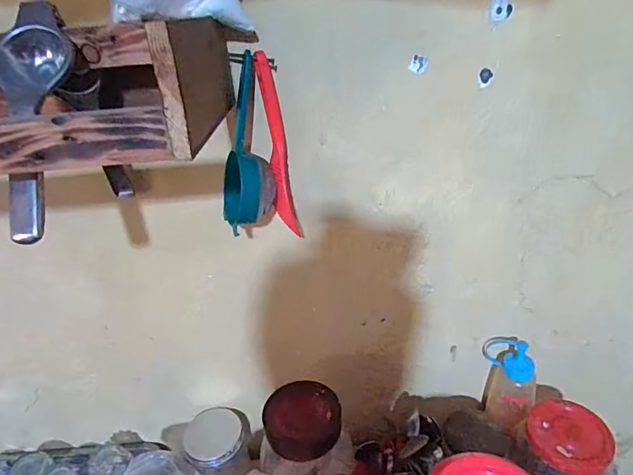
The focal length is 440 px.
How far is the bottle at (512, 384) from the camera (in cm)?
67.7
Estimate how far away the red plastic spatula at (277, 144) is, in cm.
50.1
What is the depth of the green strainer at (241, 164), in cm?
46.8
